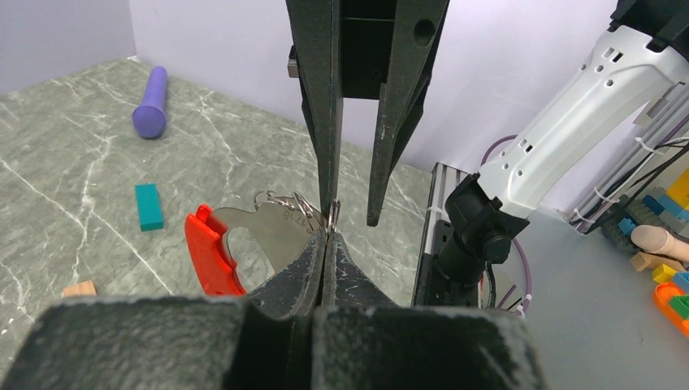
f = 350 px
Question: Which is closer to where the photo was taken from, the spot at (357, 283) or the spot at (34, 317)?
Answer: spot at (357, 283)

Question: In this picture, how far from the camera is the spot at (149, 132) in millimeters? Roughly is fine. Digits only.
Answer: 554

Question: Length of the straight line joining the spot at (149, 132) and the spot at (88, 71) in millimeters? Roughly is fine. Digits only.
Answer: 257

Question: what depth is the spot at (617, 56) at
[millimeters] Roughly is fine. Digits only.
Answer: 310

Question: Which is nearer to the camera, would you say: the spot at (88, 71) or the spot at (37, 127)?
Answer: spot at (37, 127)

Question: Depth to the spot at (509, 68), please. [millimeters] Roughly is fine. Digits only.
Answer: 593

